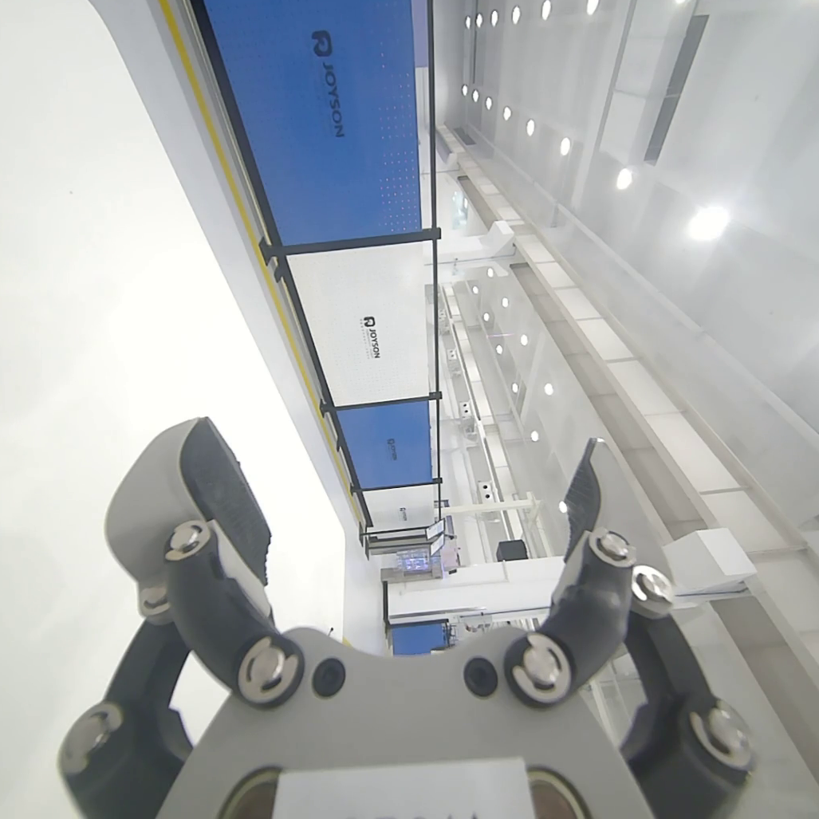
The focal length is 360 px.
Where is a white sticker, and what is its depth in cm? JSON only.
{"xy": [458, 788], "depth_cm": 4.5}
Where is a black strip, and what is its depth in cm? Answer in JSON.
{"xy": [423, 235], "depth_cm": 209.9}
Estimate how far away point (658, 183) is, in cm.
342.1
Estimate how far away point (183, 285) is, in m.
0.36
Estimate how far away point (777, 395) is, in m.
2.83
